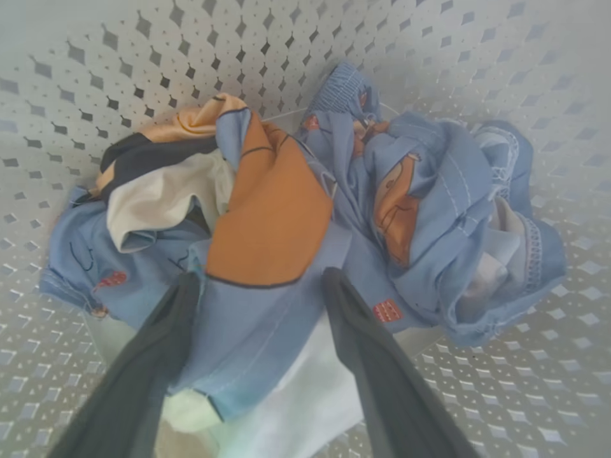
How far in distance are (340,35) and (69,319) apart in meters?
0.188

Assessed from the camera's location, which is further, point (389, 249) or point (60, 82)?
point (389, 249)

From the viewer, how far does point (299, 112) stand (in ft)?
0.628

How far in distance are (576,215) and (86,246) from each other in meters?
0.248

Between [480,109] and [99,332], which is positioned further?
[480,109]

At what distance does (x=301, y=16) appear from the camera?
12.8cm

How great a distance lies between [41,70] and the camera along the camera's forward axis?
0.295 feet

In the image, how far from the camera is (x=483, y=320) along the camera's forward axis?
13.5cm

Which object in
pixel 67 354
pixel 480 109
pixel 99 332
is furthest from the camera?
pixel 480 109

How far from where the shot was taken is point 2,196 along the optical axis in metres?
0.108

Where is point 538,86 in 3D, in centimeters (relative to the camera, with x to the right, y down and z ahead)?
(11.1, -6.8, 15.9)

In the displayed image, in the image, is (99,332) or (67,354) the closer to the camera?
(67,354)

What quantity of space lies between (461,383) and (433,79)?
174 mm

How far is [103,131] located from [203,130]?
1.73 inches

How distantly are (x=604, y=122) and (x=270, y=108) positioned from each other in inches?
6.11

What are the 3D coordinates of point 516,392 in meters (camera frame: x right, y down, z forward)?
(0.107, 0.084, 0.162)

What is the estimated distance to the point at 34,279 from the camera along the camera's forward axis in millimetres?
124

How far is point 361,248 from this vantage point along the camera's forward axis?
0.153 meters

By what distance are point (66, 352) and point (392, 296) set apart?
15.8 centimetres

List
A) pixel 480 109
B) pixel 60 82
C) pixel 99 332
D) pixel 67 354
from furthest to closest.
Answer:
1. pixel 480 109
2. pixel 99 332
3. pixel 67 354
4. pixel 60 82

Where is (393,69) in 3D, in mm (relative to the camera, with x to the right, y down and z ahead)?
(48, -88, 179)

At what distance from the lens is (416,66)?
179mm

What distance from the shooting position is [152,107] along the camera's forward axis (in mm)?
132
